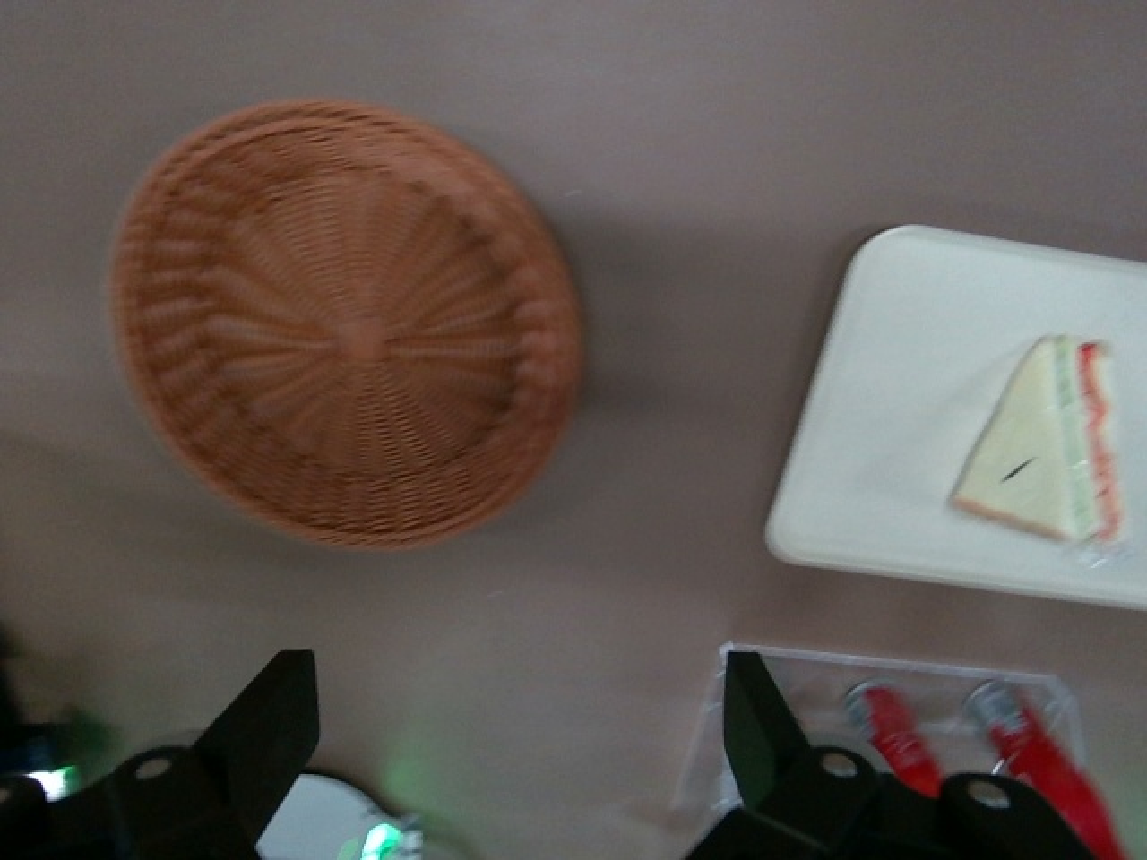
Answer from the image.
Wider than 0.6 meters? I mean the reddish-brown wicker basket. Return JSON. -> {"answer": false}
